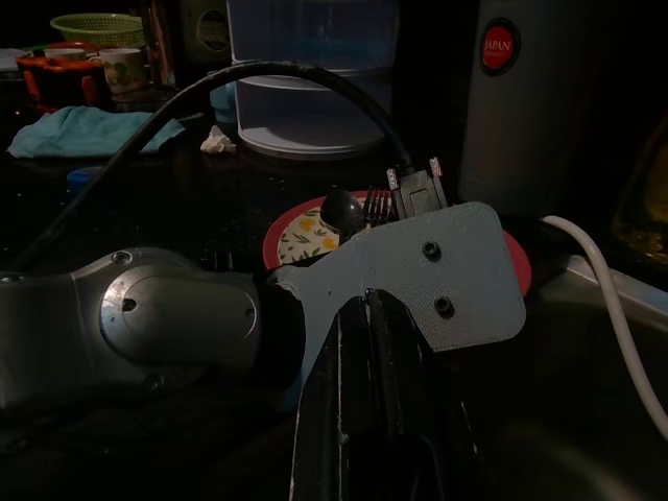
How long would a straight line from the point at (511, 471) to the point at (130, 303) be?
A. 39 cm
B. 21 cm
A
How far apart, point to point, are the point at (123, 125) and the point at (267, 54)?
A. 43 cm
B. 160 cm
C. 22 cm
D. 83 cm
C
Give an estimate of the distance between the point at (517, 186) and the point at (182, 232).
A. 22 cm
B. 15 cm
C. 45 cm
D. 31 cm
D
